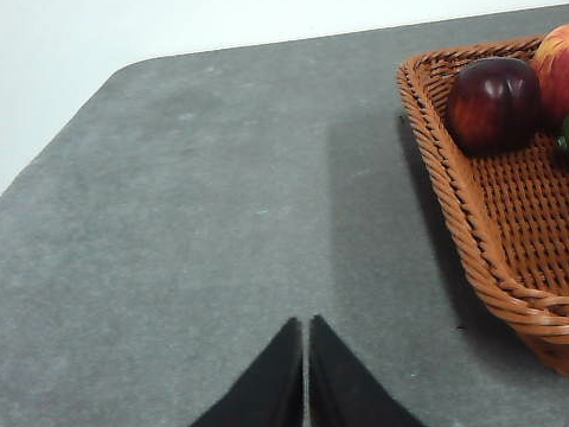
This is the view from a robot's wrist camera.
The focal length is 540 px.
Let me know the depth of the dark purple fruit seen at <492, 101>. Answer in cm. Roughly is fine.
34 cm
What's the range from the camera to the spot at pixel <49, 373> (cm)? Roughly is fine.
28 cm
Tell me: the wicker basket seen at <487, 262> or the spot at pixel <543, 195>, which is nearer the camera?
the wicker basket seen at <487, 262>
